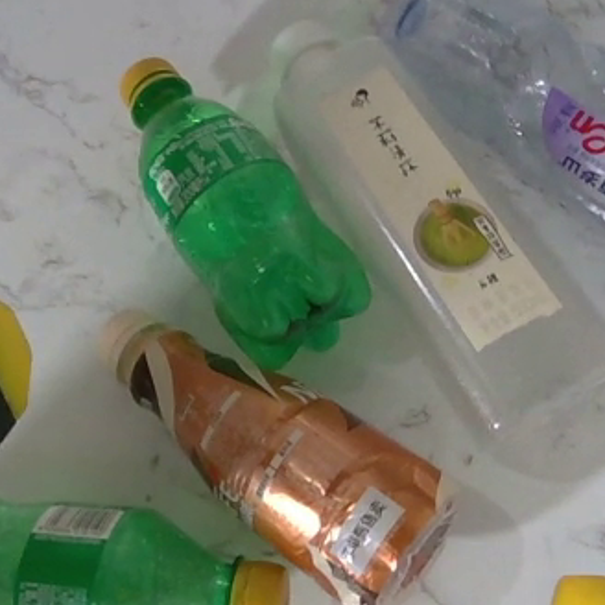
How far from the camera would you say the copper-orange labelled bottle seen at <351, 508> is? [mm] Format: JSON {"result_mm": 242}
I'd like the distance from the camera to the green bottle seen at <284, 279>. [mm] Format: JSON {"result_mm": 280}
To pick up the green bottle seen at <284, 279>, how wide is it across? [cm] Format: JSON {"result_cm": 5.6}
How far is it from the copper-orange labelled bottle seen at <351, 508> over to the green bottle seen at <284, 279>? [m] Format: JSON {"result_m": 0.090}
